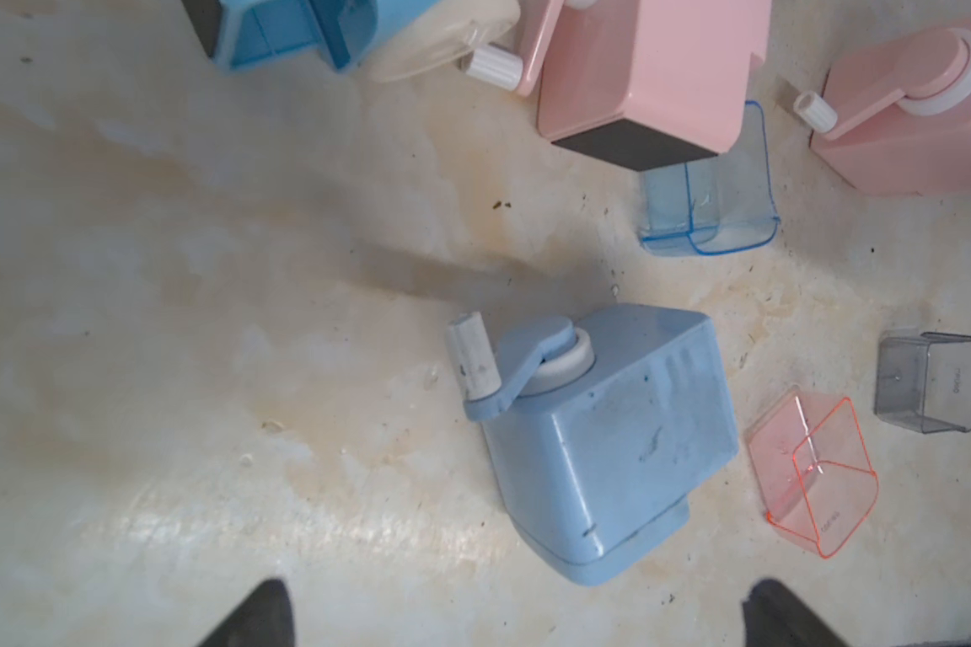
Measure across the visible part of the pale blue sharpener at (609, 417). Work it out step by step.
Actual span ≈ 7.2 cm
Opposite edges: (569, 318), (661, 543)
Span in the image = √((661 - 569)² + (543 - 318)²) = 243 px
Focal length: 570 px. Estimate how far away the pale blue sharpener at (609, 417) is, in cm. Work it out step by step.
Depth = focal length · actual span / span in the image = 570 · 7.2 / 243 = 16.9 cm
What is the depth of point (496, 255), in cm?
20.4
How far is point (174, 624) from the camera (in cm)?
15.9
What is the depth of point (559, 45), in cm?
19.8
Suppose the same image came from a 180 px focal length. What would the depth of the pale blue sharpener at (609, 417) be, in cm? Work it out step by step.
Depth = focal length · actual span / span in the image = 180 · 7.2 / 243 = 5.3 cm
